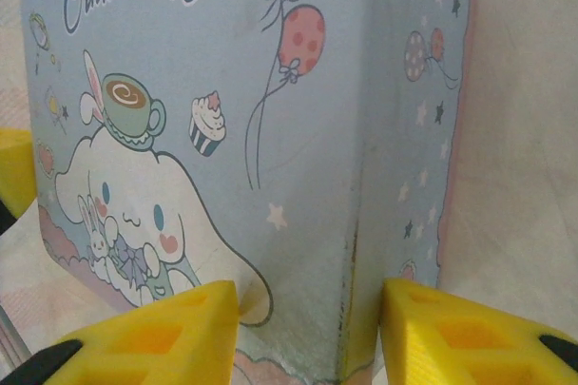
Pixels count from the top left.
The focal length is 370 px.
Measured left/right from the fingertips, the pastel cartoon-printed tin box @ (x=245, y=92) sits 1.3 cm to the left.
In the gripper's forward direction, the gap from the tips to the pastel cartoon-printed tin box @ (x=245, y=92) measures 1.1 cm.
